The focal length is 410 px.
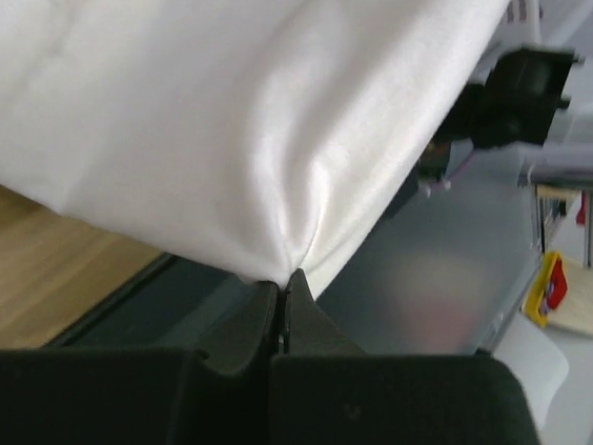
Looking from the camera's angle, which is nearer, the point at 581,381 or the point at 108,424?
the point at 108,424

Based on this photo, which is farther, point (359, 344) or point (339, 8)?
point (359, 344)

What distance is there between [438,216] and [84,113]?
0.46m

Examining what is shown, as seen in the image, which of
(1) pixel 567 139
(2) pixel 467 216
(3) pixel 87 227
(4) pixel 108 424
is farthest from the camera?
(2) pixel 467 216

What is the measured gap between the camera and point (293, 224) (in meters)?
0.14

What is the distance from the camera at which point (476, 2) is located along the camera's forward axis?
168 mm

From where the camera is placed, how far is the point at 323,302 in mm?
421

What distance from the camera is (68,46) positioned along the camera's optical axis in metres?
0.21

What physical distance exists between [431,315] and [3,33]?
560 millimetres

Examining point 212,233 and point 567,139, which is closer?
point 212,233

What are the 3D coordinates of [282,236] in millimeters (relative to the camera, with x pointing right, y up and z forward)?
(-5, -4, 135)

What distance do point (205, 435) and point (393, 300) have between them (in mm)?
489

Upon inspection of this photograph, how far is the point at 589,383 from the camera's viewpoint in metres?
1.21

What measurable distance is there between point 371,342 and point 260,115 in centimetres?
40.1

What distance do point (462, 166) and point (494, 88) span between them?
199 millimetres

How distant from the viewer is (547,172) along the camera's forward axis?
0.73m

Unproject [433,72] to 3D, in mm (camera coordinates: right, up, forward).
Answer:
(54, 59, 160)

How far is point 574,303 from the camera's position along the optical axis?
50.57 inches

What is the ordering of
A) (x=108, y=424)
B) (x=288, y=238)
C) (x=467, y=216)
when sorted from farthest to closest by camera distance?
(x=467, y=216), (x=288, y=238), (x=108, y=424)

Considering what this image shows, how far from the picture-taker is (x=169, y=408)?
0.111 ft

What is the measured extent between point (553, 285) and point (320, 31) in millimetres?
1431

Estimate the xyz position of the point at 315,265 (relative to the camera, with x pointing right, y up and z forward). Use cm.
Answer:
(0.7, -1.5, 14.3)

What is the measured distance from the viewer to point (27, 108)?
7.95 inches
